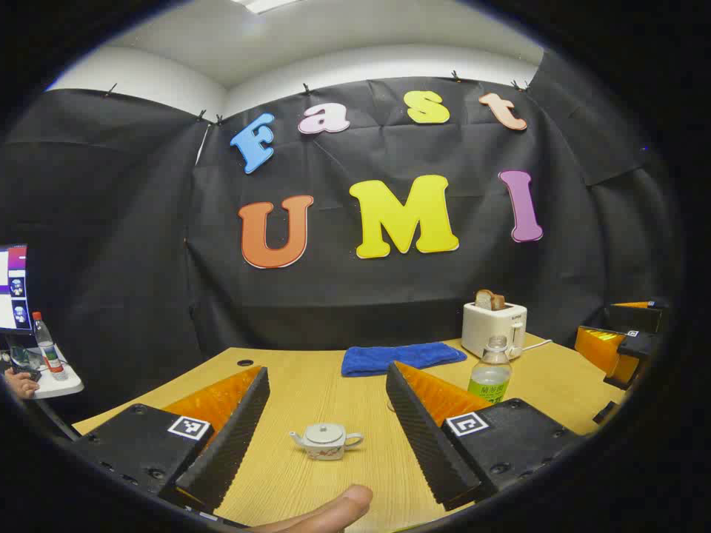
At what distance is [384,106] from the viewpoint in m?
0.79

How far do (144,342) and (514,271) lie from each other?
4.354 ft

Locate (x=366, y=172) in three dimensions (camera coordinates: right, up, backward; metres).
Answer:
(0.049, 0.373, -0.775)

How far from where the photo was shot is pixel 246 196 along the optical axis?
85.3 centimetres

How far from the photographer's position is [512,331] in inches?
18.35

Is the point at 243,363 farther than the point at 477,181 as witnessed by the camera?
No

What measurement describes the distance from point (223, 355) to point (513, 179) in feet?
4.06

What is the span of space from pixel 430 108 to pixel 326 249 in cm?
81.1

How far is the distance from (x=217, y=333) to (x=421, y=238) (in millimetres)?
872

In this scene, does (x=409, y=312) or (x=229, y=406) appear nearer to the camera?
(x=229, y=406)

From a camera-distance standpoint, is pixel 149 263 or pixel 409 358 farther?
pixel 149 263

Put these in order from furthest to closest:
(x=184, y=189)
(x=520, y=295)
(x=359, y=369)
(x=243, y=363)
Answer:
(x=184, y=189)
(x=520, y=295)
(x=243, y=363)
(x=359, y=369)

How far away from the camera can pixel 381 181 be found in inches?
30.02

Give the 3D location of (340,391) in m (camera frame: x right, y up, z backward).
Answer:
(-0.025, -0.320, -0.468)

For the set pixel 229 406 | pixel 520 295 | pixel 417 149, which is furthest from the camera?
pixel 417 149

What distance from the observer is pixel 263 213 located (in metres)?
0.83

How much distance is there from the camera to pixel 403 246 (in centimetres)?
74.0

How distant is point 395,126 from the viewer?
2.528 feet

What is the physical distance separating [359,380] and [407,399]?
48.4 centimetres

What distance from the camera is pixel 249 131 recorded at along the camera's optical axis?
886 mm

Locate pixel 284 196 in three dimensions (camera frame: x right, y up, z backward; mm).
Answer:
(-260, 303, -830)

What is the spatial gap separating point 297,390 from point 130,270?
737mm

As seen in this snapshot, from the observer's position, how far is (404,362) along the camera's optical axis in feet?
1.85
